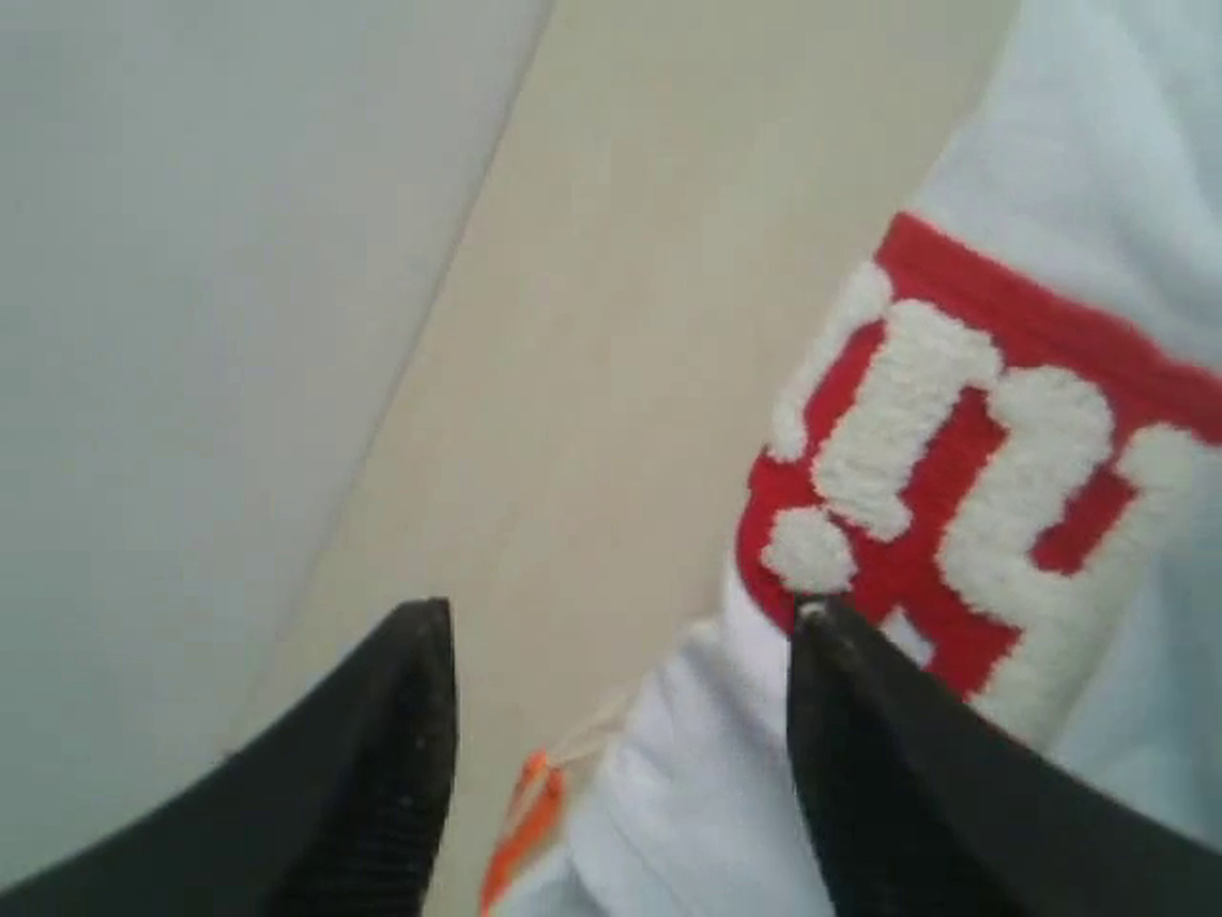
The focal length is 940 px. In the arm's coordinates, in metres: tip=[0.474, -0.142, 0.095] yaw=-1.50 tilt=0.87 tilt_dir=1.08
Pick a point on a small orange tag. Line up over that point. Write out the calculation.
Small orange tag: pixel (529, 816)
Spot straight below the gripper: (938, 603)
Offset right in the image ≈ -0.169 m
Offset up in the image ≈ -0.093 m
Image right, in the arm's axes = (cos(yaw), sin(yaw)) = (cos(-1.50), sin(-1.50)) = (0.071, -0.997)
Image up, in the arm's axes = (-sin(yaw), cos(yaw)) = (0.997, 0.071)
Move = offset right · image right + offset up · image up = -0.169 · (0.071, -0.997) + (-0.093) · (0.997, 0.071) = (-0.105, 0.162) m
New position = tip + move = (0.474, -0.142) + (-0.105, 0.162) = (0.369, 0.020) m
Length of the move = √((-0.105)² + 0.162²) = 0.193 m
Lined up before moving (within 0.02 m)? 0.193 ≥ 0.02, so no
